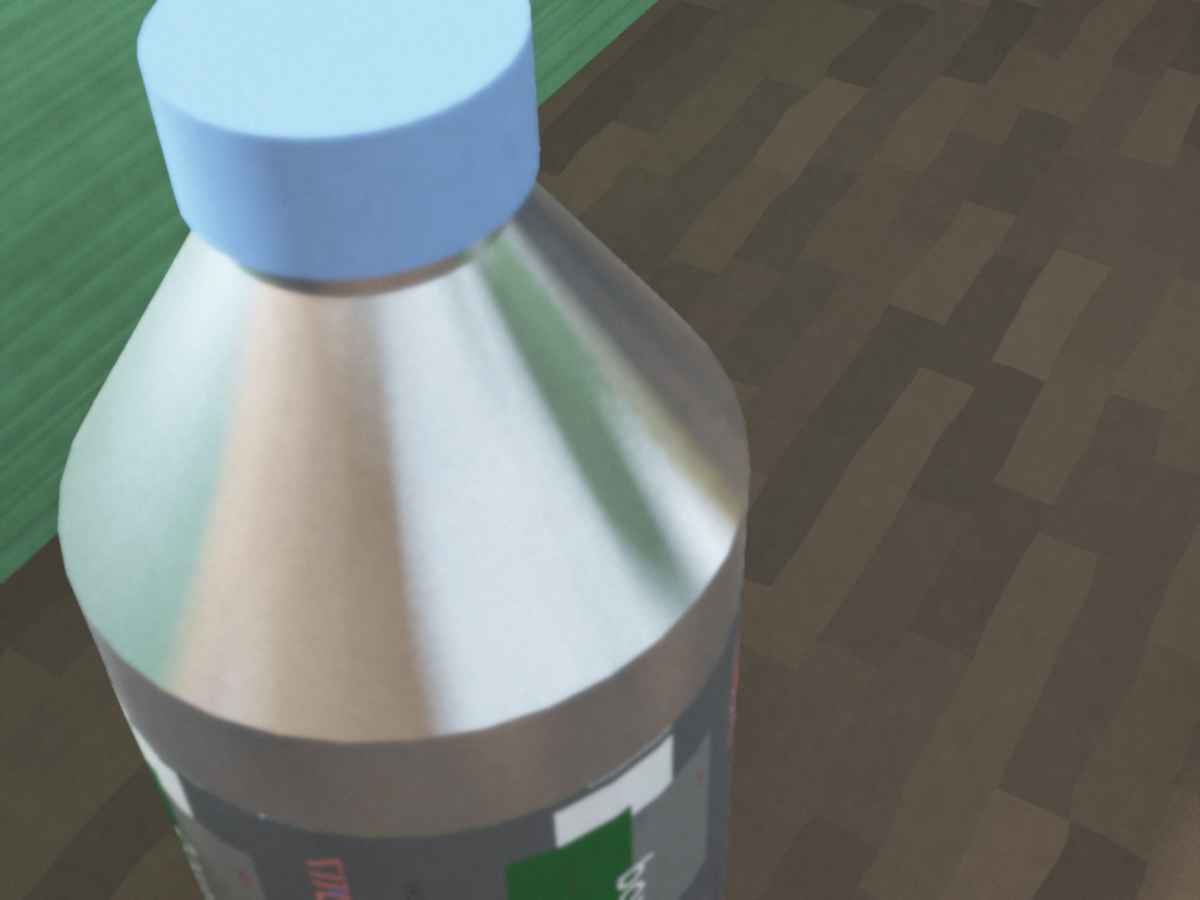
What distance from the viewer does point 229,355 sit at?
12.9 centimetres

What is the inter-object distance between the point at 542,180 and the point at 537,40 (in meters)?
0.036

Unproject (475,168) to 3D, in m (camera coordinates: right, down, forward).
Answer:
(-0.009, -0.021, 0.119)

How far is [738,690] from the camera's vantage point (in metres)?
0.267

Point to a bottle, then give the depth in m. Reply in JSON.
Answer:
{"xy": [407, 486], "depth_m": 0.128}

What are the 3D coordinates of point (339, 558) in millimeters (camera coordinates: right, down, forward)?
(-21, 9, 129)

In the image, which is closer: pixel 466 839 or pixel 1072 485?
pixel 466 839

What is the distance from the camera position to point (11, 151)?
0.252 metres

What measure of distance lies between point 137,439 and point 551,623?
1.56 inches

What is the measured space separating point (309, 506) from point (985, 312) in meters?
0.230

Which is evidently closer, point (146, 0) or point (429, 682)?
point (429, 682)

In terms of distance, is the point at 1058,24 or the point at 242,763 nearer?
the point at 242,763

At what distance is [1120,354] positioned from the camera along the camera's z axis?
1.053 ft

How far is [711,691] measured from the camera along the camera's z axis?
0.158m

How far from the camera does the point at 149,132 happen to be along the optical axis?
0.276m

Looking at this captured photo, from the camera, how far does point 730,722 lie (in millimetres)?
174

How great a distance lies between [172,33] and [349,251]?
22 mm

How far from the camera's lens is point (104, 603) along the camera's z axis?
141 mm
